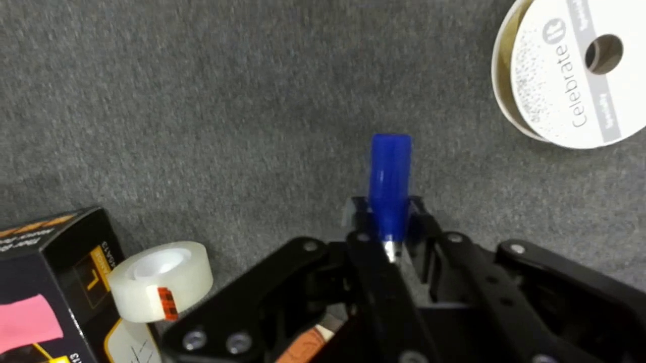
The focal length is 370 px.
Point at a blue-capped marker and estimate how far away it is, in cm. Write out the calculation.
Position in the image: (391, 145)
Edge pixels: (385, 241), (392, 134)
Apparent size = √((392 − 385)² + (241 − 134)²) = 107 px
Actual size ≈ 4.7 cm
Distance = focal length × actual size ÷ apparent size = 370 × 4.7 ÷ 107 = 16.3 cm
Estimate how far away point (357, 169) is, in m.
0.229
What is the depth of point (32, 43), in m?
0.200
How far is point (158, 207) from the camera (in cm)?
23.0
